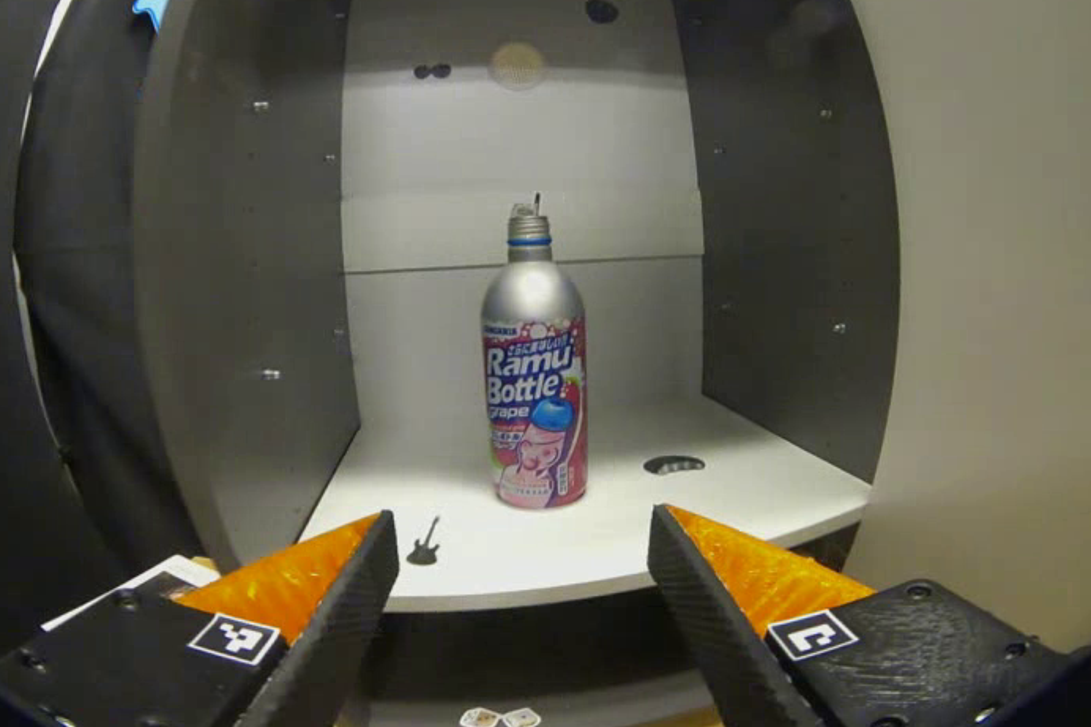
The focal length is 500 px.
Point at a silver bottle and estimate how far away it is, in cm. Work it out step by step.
Location: (533, 371)
Opposite edges: (483, 357), (585, 355)
Apparent span = sqrt((585 - 483)**2 + (357 - 355)**2) = 102 px
Real span ~ 6.0 cm
Depth = focal length * real span / apparent span = 500 * 6.0 / 102 = 29.4 cm
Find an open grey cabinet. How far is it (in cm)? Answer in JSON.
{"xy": [237, 246], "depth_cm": 21.8}
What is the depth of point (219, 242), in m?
0.198
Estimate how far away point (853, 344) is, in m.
0.271
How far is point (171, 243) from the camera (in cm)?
15.6
